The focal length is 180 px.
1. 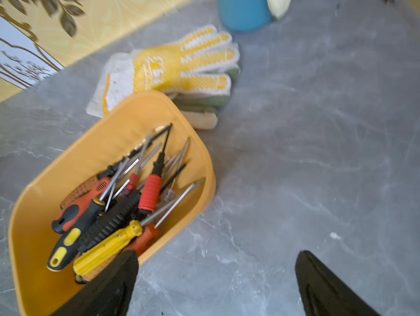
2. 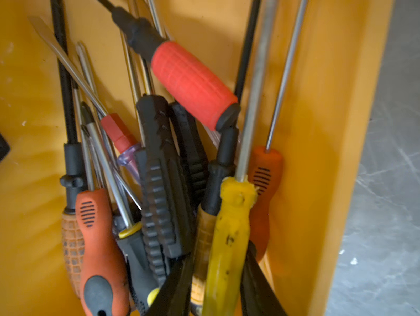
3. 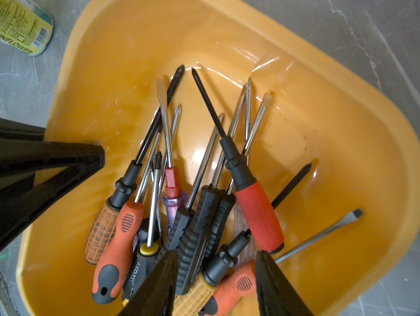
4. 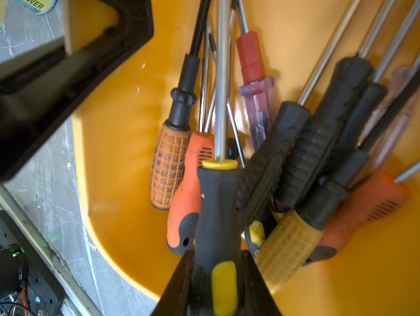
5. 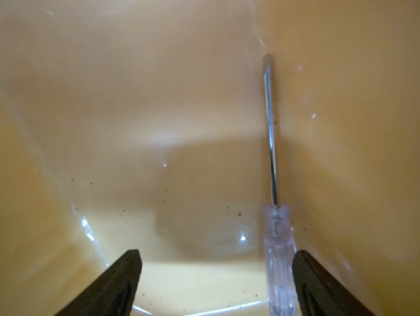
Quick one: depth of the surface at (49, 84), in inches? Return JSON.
{"value_in": 3.6}
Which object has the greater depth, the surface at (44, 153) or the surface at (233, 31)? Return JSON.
{"value": "surface at (44, 153)"}
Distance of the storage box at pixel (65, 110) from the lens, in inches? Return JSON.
{"value_in": 3.8}
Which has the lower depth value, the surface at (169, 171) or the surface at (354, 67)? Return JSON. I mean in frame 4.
{"value": "surface at (354, 67)"}
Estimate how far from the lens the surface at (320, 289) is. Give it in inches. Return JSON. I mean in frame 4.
{"value_in": 4.4}
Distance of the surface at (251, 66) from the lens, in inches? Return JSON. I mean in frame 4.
{"value_in": 4.0}
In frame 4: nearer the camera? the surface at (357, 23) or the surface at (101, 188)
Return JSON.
{"value": "surface at (357, 23)"}
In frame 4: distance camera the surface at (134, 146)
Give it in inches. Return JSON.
{"value_in": 4.8}
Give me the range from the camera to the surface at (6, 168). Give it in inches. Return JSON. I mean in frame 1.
{"value_in": 14.2}
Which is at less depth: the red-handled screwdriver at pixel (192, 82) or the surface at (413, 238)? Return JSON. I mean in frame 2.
{"value": "red-handled screwdriver at pixel (192, 82)"}
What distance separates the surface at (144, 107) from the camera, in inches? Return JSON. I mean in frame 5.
{"value_in": 3.7}
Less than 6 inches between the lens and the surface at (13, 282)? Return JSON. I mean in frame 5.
{"value": true}
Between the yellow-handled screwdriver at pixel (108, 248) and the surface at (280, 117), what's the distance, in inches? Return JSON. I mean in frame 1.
{"value_in": 10.1}
